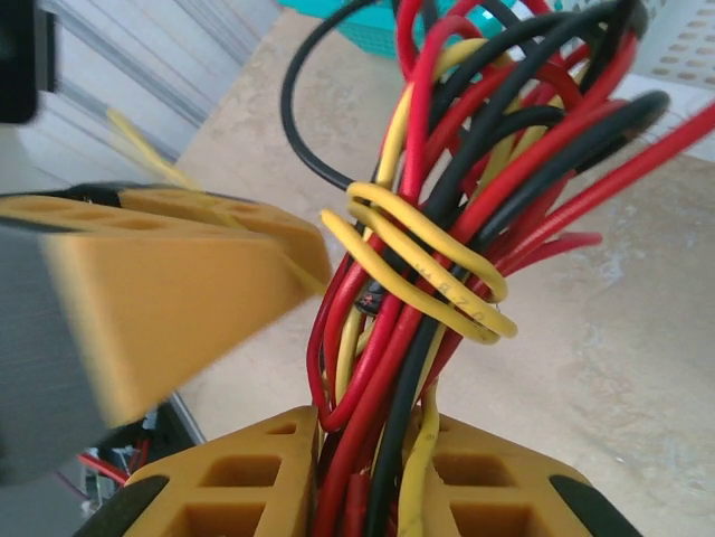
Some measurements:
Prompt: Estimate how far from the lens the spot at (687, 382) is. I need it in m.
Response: 0.234 m

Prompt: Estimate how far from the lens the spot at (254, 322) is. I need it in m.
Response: 0.083 m

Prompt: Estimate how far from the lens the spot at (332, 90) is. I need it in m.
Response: 0.484 m

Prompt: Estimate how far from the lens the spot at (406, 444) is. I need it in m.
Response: 0.073 m

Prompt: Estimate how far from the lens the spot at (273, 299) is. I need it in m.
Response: 0.085 m

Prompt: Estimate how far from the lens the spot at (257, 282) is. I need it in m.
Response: 0.083 m

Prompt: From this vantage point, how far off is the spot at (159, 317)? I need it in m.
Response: 0.074 m

